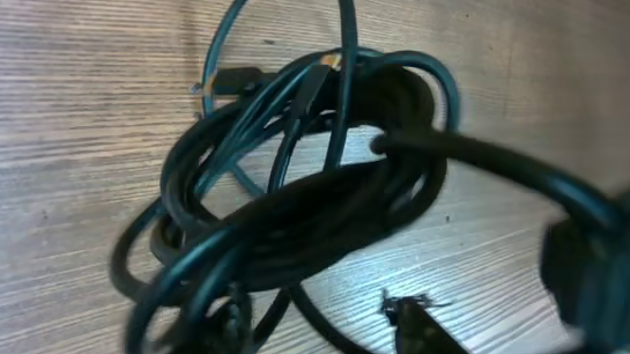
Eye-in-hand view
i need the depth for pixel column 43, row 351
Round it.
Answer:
19cm or so.
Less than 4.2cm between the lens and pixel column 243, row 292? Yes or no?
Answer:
no
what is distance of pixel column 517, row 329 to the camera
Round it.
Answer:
The depth is 44cm.
